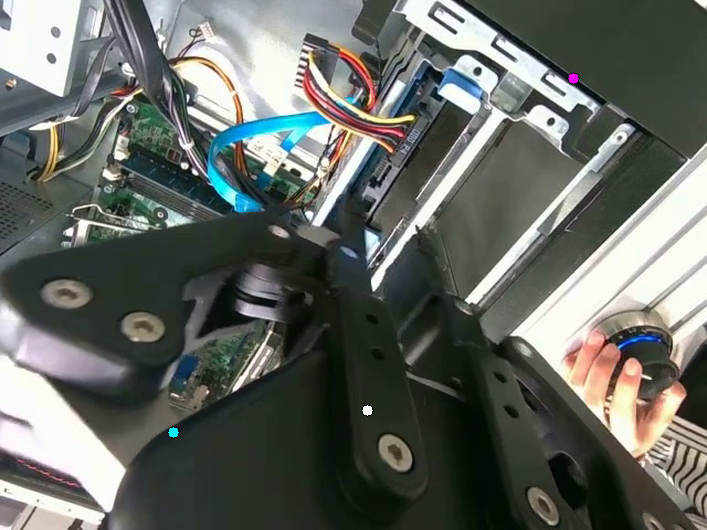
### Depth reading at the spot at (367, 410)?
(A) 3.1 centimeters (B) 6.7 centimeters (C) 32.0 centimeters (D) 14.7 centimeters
(B)

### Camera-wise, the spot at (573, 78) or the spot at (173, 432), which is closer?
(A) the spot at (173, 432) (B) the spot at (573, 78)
(A)

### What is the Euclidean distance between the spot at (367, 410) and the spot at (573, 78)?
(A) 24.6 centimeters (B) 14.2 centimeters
(B)

